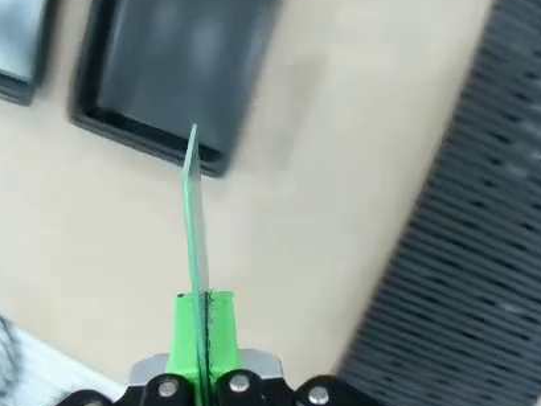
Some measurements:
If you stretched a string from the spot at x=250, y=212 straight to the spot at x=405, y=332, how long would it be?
Around 154 millimetres.
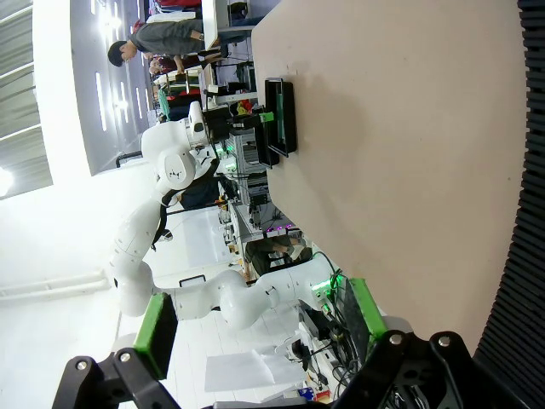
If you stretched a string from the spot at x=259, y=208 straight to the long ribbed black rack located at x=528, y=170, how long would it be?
Around 3140 millimetres.
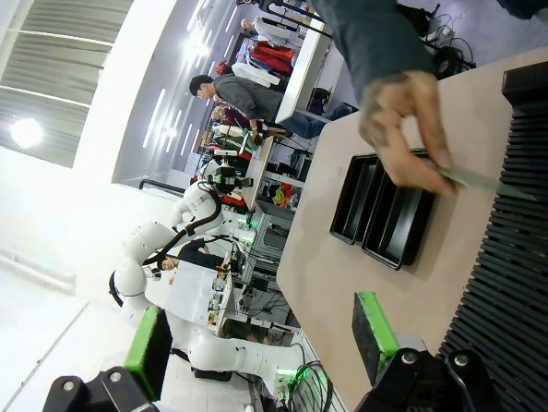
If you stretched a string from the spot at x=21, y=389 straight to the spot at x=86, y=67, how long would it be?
Around 4124 millimetres.
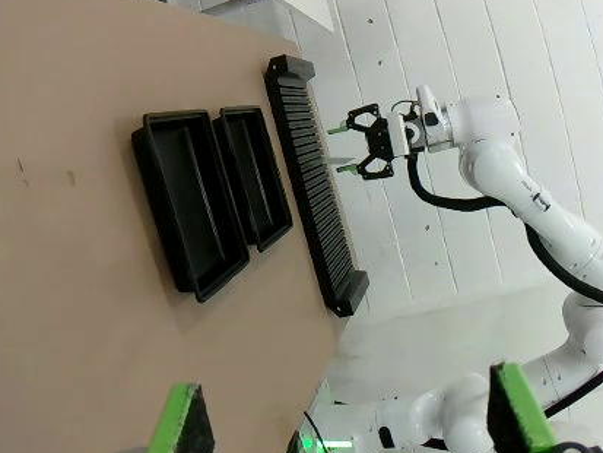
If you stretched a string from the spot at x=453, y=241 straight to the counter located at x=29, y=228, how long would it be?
Around 1852 millimetres.
